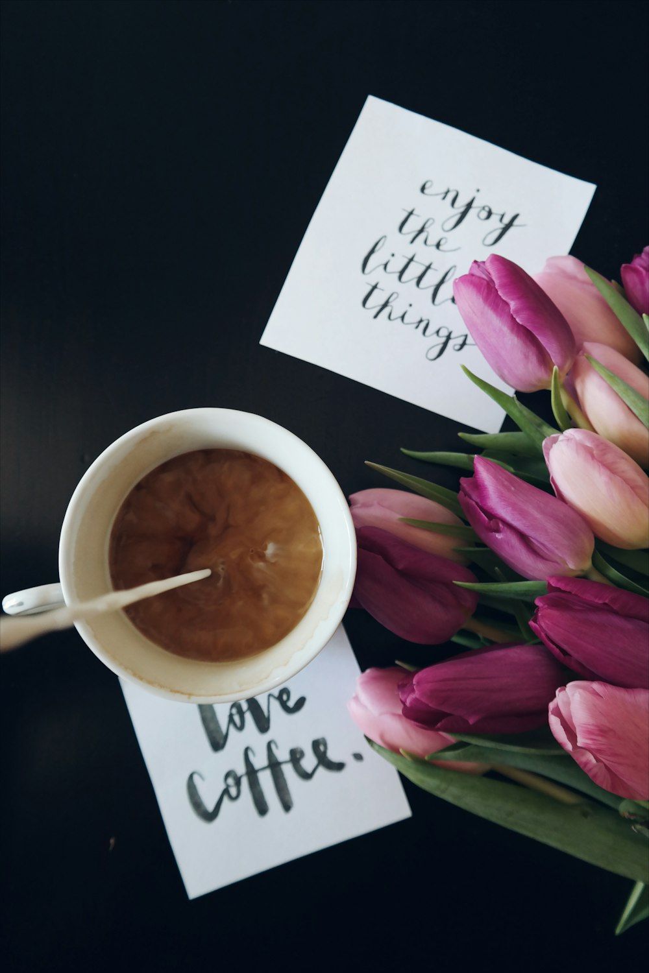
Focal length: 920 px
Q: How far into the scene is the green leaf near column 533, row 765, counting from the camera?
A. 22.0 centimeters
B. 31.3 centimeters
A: B
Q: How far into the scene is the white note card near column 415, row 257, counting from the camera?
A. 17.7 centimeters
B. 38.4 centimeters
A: B
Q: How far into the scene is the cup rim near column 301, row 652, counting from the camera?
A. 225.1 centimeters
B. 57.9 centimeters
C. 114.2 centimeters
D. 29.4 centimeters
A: D
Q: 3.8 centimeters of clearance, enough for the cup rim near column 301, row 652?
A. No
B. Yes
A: A
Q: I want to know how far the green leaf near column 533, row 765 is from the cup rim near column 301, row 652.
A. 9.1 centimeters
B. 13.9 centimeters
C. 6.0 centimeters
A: A
